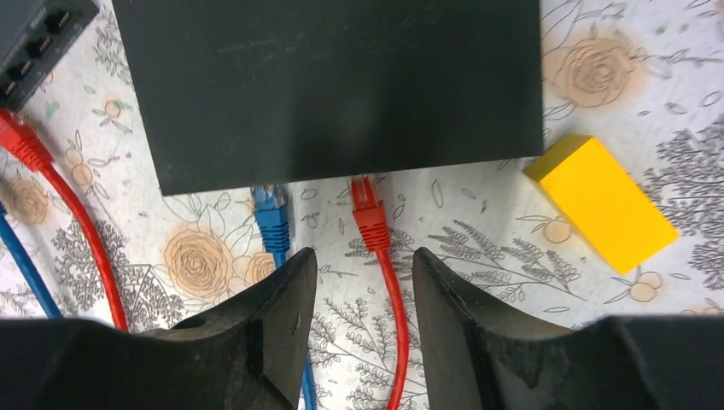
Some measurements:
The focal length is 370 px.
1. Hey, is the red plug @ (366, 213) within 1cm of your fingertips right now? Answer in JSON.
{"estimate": false}
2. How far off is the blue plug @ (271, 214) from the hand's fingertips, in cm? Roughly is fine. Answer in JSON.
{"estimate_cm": 5}
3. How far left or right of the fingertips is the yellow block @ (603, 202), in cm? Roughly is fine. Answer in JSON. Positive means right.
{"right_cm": 9}
